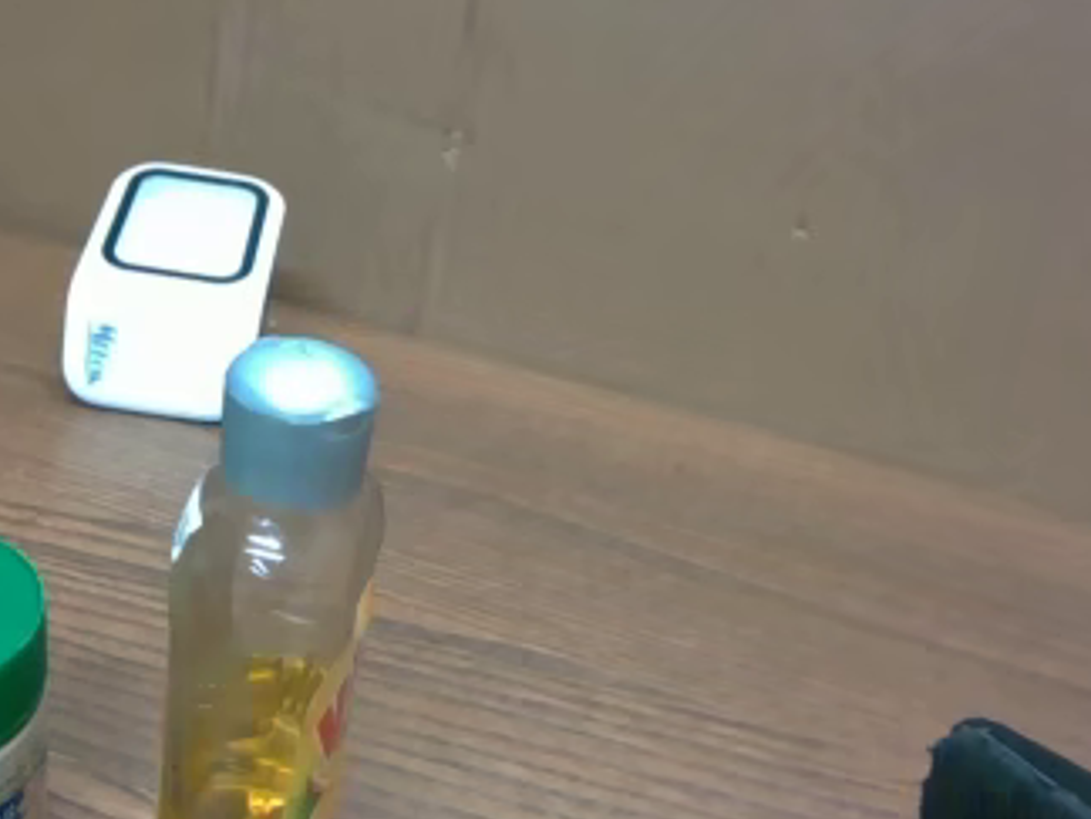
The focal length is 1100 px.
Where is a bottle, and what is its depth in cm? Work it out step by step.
Pixel: (284, 520)
Edges: (172, 650), (348, 677)
Size in pixels = √((348 - 172)² + (677 - 650)²) = 178 px
True size ≈ 3.8 cm
Distance = focal length · true size / size in pixels = 1100 · 3.8 / 178 = 23.5 cm
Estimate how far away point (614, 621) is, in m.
0.432
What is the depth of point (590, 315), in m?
0.627
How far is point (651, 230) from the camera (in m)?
0.599
